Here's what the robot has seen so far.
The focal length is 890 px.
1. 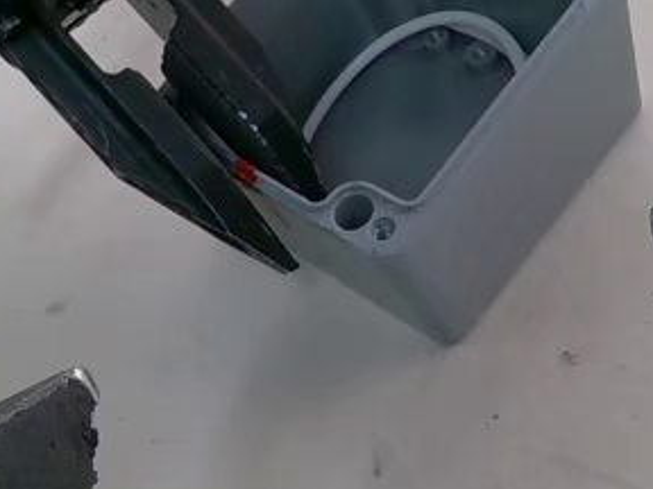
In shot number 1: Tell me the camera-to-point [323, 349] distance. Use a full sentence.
Point [323, 349] sits 18.9 cm from the camera.
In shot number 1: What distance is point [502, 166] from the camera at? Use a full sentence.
The camera is separated from point [502, 166] by 16.8 cm.
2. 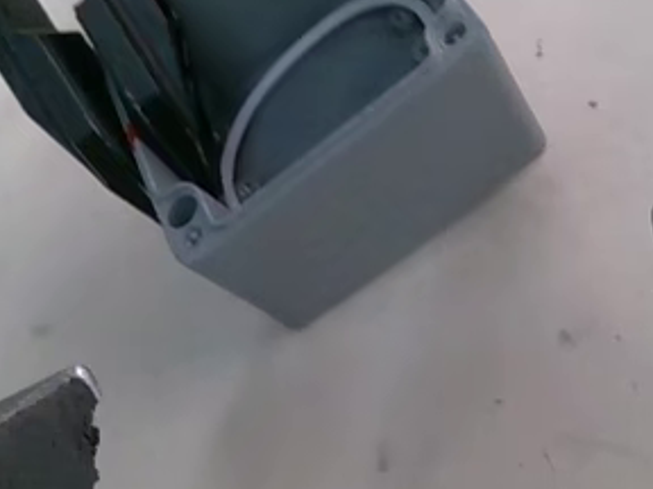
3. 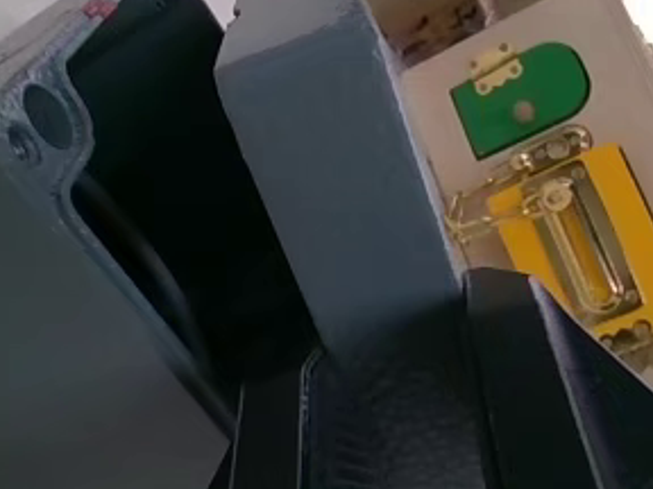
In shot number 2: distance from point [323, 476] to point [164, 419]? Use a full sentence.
The distance of point [323, 476] from point [164, 419] is about 4.0 cm.
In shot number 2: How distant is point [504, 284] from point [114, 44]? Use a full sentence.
Measured point to point, point [114, 44] and point [504, 284] are 9.1 cm apart.
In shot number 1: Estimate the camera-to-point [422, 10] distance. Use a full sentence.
Measured from the camera, point [422, 10] is 22.0 cm away.
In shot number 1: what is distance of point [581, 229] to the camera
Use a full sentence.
The z-distance from the camera to point [581, 229] is 18.6 cm.
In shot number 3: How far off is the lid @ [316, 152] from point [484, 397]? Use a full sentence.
Between point [484, 397] and the lid @ [316, 152], the distance is 2.8 cm.
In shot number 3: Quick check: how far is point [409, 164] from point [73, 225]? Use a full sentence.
Taking depth into account, point [409, 164] and point [73, 225] are 3.4 cm apart.
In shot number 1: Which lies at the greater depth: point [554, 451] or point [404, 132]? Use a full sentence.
In terms of distance to the camera, between point [554, 451] and point [404, 132] the larger belongs to point [404, 132].
